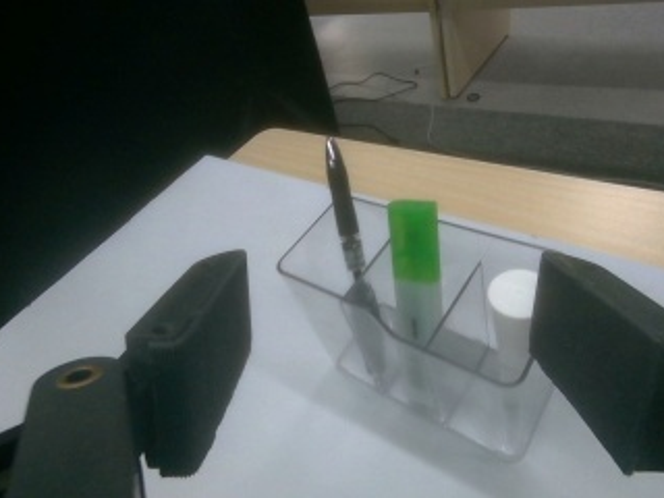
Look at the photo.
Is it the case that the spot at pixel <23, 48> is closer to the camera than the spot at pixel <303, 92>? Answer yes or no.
yes

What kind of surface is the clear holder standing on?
A plain white tabletop or sheet

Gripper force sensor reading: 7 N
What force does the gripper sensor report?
The gripper force sensor reports 7 N.

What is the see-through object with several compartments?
It is a clear plastic desk organizer for holding pens and similar items.

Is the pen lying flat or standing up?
The pen is standing up, leaning slightly in its compartment.

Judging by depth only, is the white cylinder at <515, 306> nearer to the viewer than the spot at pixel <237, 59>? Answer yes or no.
yes

